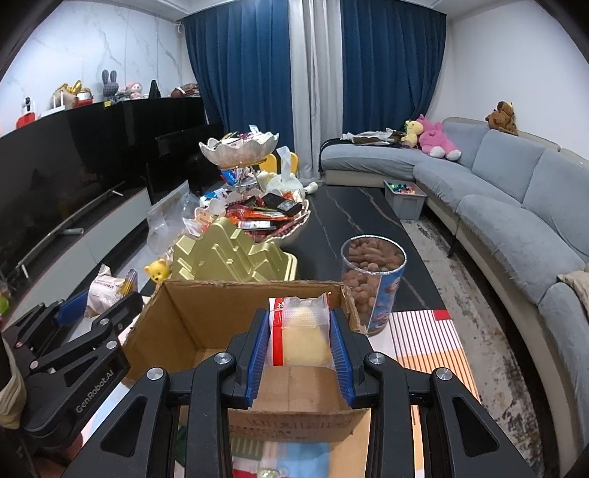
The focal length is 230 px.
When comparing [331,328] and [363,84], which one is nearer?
[331,328]

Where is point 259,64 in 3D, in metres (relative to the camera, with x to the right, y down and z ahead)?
(-0.386, -1.882, 1.939)

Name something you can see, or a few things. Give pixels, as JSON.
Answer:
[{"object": "clear-wrapped pastry", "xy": [303, 331]}]

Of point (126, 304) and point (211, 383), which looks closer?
point (211, 383)

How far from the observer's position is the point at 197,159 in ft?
5.822

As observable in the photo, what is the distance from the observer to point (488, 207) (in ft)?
2.553

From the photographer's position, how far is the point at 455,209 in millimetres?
1031

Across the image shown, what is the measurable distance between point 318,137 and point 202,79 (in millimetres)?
1571

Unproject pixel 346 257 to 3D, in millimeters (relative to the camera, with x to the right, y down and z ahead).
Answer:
(76, 27, 333)

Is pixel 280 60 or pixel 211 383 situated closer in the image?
pixel 211 383

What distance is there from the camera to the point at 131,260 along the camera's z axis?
4.342ft

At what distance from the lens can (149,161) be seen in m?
1.398

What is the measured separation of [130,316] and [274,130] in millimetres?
2519

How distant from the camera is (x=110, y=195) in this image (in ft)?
4.340

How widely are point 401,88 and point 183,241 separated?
2.722m

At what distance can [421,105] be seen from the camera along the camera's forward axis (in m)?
2.025

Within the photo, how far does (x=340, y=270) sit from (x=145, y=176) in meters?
1.650

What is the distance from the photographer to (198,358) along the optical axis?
1.018 ft
